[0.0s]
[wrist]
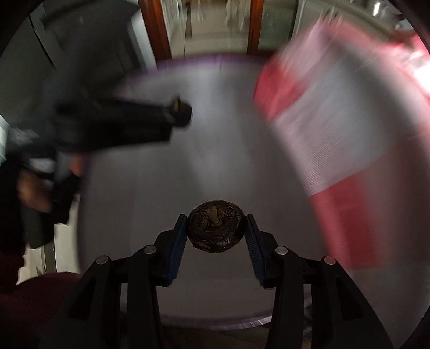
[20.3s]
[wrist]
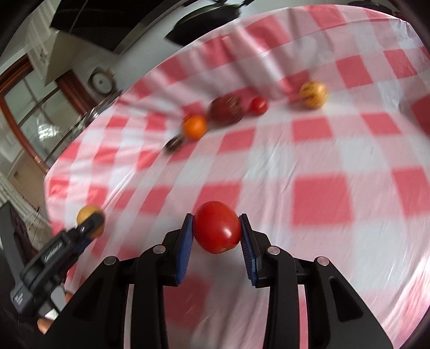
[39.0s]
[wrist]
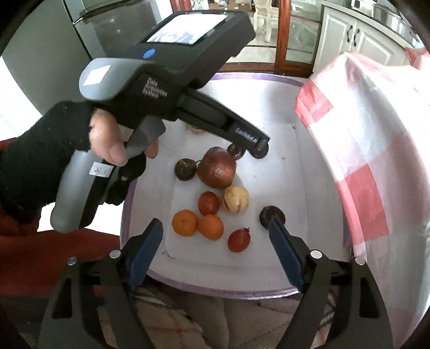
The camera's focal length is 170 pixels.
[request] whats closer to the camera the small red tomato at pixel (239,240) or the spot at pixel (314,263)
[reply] the spot at pixel (314,263)
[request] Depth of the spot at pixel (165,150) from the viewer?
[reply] 10.4 inches
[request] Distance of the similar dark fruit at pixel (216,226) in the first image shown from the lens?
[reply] 4.1 inches
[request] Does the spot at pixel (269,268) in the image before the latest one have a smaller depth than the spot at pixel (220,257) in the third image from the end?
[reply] yes
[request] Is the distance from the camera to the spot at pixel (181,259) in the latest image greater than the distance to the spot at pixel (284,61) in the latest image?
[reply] no
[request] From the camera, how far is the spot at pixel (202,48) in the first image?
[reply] 49.5 inches
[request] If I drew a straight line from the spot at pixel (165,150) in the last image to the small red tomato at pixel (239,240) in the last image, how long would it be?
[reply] 7.2 inches
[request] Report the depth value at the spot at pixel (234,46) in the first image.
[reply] 49.7 inches
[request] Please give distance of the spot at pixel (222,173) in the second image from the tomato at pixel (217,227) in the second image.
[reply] 4.6 inches
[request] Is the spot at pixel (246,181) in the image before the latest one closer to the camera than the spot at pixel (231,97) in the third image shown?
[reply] yes
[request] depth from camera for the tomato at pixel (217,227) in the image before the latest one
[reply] 4.0 inches
